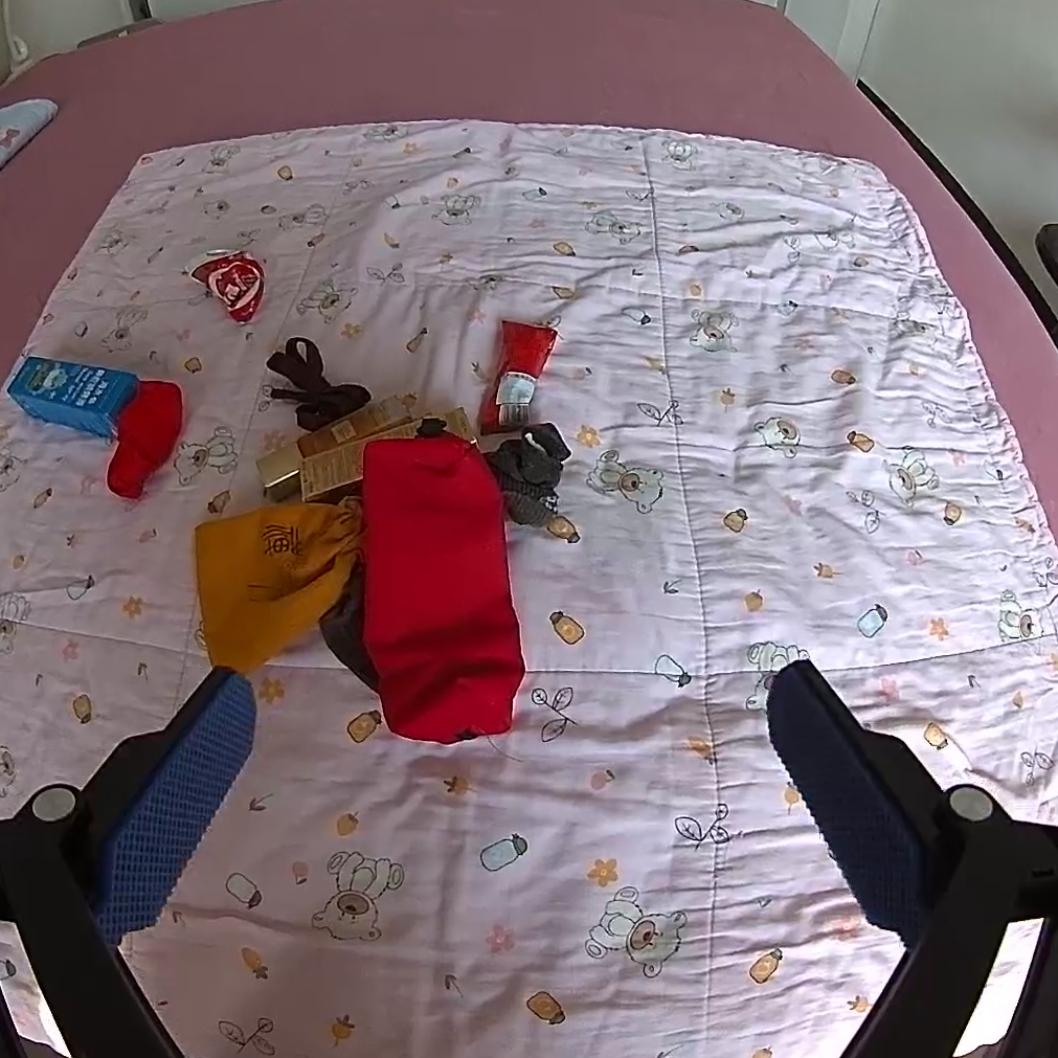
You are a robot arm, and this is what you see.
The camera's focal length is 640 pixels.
Poking the crumpled red wrapper at <232, 285> so it moves away from the image's vertical centre line: right or left side? Answer: right
Sorting the orange pouch at <274, 583> and the red tube at <520, 374> by pixel x in descending order, which comes first, the red tube at <520, 374> or the orange pouch at <274, 583>? Answer: the red tube
If motion from the red tube at <520, 374>'s position to the orange pouch at <274, 583>'s position continued one more equal step, would it end up to the right or left of the orange pouch at <274, 583>? Answer: left
